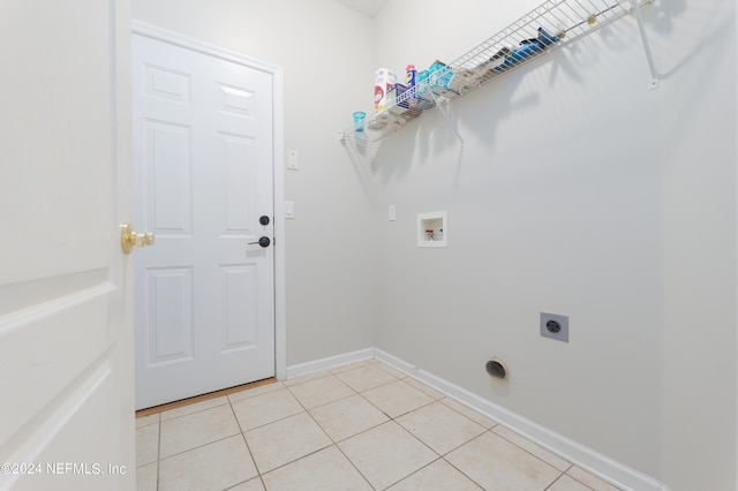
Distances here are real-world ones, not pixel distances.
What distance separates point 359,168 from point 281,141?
1.93 ft

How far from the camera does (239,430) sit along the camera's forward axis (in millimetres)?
1425

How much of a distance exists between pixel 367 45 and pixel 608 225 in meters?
2.09

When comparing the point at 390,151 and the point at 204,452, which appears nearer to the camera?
the point at 204,452

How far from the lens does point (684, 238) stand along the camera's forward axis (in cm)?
93

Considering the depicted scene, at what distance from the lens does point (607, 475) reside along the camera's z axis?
1.11 meters

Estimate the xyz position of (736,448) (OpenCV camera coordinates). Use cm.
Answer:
(92, 51, 76)

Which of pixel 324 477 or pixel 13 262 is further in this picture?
pixel 324 477

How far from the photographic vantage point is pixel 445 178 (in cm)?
175

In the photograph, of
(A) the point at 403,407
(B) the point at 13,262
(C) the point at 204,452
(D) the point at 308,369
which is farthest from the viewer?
(D) the point at 308,369

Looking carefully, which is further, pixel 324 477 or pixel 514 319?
pixel 514 319

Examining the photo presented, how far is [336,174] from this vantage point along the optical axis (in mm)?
2170

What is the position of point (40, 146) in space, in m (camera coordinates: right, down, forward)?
(-0.38, -0.11, 0.35)

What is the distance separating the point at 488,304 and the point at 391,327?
2.77ft

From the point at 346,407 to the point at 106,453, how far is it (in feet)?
3.96

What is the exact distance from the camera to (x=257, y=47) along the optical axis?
1896 mm

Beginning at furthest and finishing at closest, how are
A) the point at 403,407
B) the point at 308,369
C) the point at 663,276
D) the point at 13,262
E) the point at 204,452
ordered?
the point at 308,369
the point at 403,407
the point at 204,452
the point at 663,276
the point at 13,262

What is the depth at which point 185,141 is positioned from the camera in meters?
1.68

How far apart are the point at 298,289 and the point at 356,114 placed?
49.9 inches

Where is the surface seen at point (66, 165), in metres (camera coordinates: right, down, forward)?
(-0.41, -0.11, 0.41)

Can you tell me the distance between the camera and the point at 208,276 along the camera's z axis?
5.78ft

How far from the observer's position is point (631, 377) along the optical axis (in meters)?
1.06

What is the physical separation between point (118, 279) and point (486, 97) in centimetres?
164
